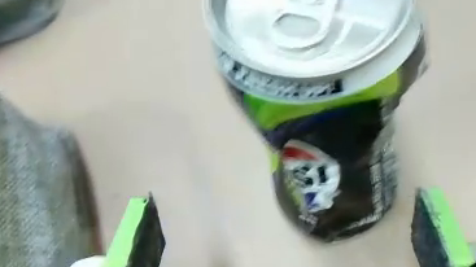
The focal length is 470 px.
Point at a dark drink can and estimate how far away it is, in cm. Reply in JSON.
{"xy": [314, 20], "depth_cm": 11.6}
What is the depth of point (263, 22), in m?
0.119
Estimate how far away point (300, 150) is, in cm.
14.0
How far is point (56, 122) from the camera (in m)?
0.265
